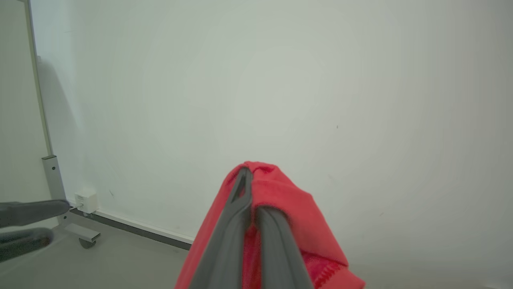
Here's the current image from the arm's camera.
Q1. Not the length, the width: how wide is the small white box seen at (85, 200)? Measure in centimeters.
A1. Around 10.1 cm

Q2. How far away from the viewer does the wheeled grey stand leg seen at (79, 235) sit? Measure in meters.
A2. Around 0.763 m

